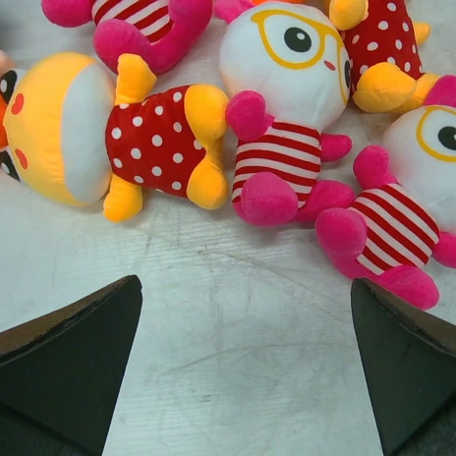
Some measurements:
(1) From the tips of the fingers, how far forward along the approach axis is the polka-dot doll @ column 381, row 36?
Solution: 24.2 cm forward.
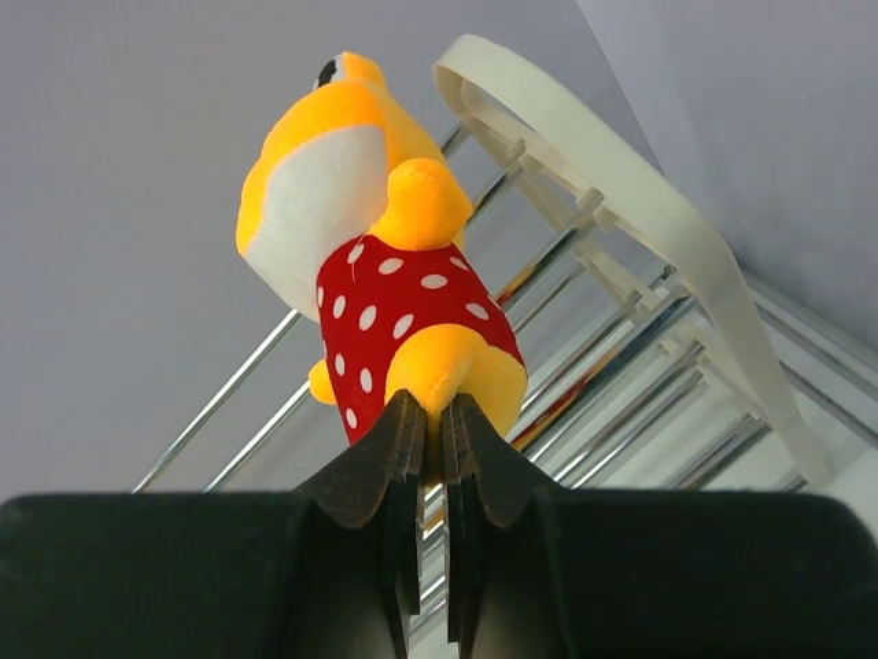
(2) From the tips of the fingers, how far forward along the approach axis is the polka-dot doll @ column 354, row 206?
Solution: 7.9 cm forward.
